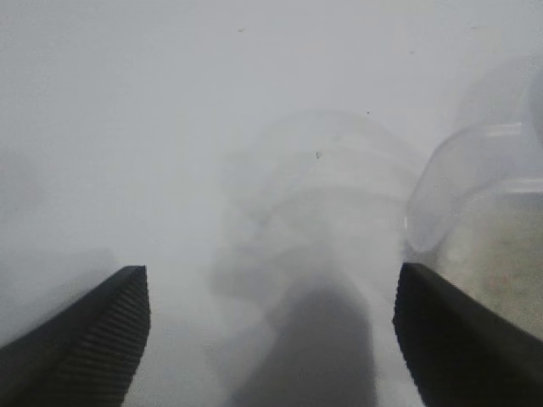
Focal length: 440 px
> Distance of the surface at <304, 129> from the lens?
Its depth is about 19.3 centimeters.
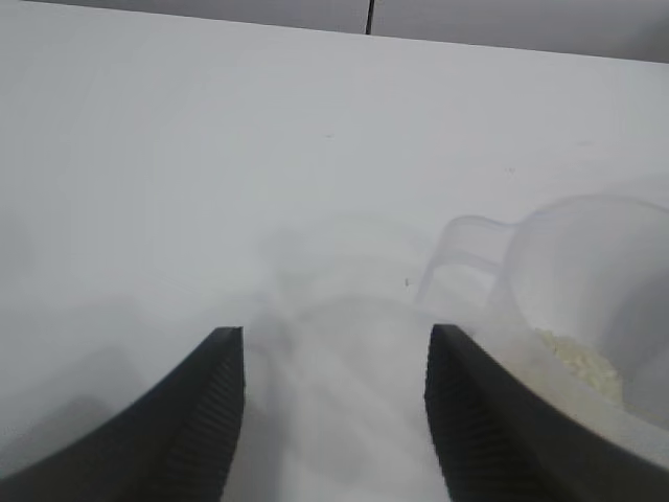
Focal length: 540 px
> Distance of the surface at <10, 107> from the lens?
Its depth is about 28.3 centimeters.
